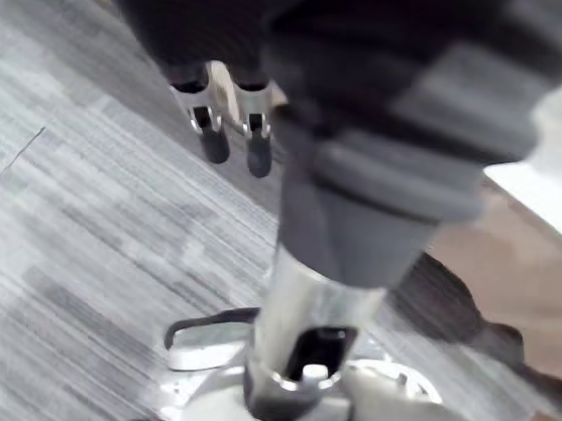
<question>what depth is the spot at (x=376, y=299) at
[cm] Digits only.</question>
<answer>7.9</answer>
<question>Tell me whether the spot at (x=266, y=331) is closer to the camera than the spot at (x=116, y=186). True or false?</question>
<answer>true</answer>
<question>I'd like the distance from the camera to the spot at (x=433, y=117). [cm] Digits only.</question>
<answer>4.9</answer>
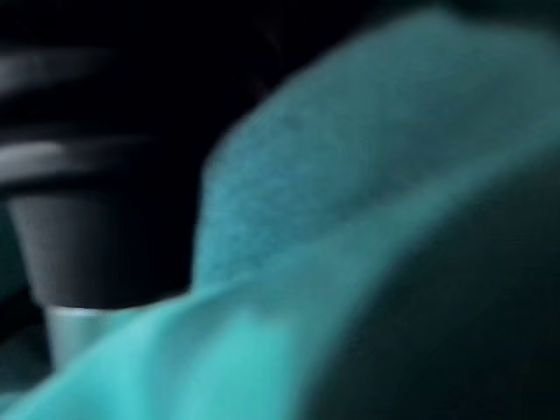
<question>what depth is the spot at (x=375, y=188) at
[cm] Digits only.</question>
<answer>6.7</answer>
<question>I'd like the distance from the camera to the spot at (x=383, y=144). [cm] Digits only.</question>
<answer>6.7</answer>
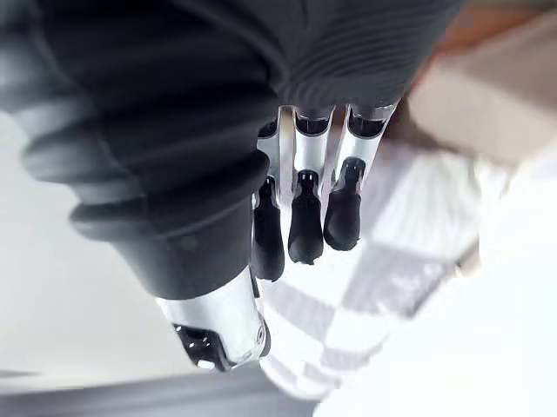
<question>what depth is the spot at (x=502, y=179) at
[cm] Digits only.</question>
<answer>34.1</answer>
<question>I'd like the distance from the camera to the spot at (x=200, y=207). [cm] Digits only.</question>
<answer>5.9</answer>
